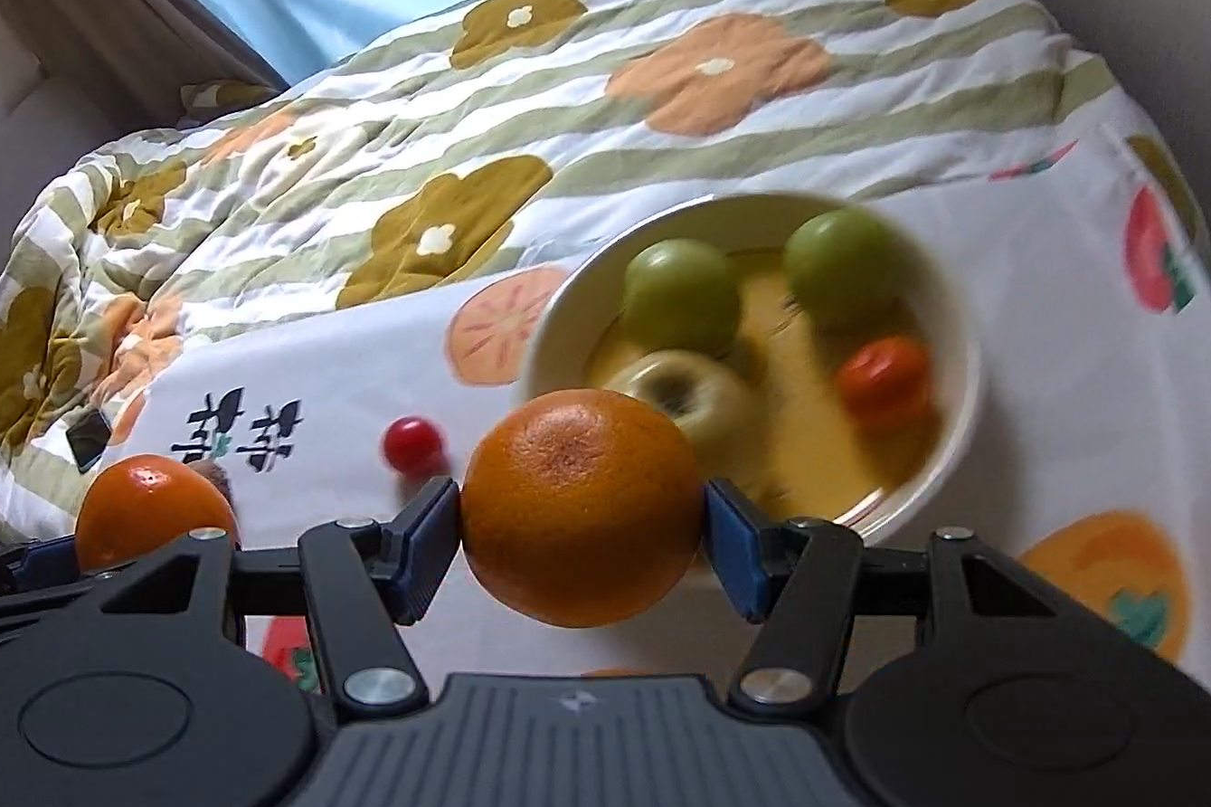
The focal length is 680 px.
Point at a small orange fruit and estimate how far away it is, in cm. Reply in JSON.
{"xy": [583, 503], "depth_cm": 11.8}
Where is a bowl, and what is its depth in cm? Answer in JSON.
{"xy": [759, 222], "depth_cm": 33.2}
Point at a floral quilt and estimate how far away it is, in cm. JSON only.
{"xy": [865, 50], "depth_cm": 74.1}
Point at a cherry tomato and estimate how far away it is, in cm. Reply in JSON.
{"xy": [884, 384], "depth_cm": 23.7}
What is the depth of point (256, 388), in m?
0.435
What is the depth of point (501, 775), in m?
0.046
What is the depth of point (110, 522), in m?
0.156
